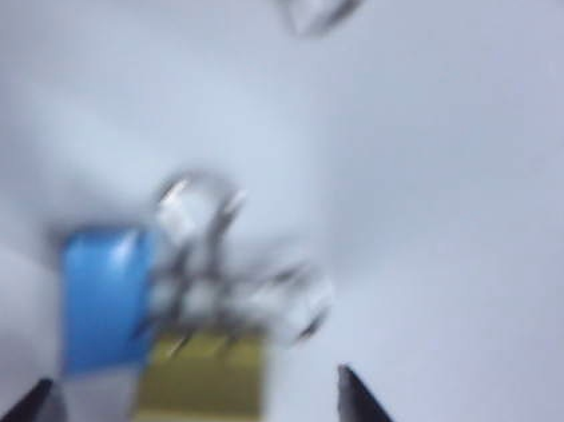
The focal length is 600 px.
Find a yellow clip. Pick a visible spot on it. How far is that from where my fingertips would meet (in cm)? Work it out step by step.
Where the fingertips would meet: pixel (197, 391), depth ≈ 9.5 cm
Yellow clip: pixel (202, 377), depth ≈ 11.6 cm
Forward = object depth - fingertip depth = 11.6 - 9.5 = 2.1 cm
Right of the fingertips ≈ -0.1 cm
Down from the fingertips ≈ 0.6 cm
Straight-line distance = √(forward² + right² + down²) = √(2.1² + (-0.1)² + 0.6²) = 2.2 cm
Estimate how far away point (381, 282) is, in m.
0.117
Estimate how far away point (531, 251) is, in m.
0.113
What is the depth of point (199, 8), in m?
0.107
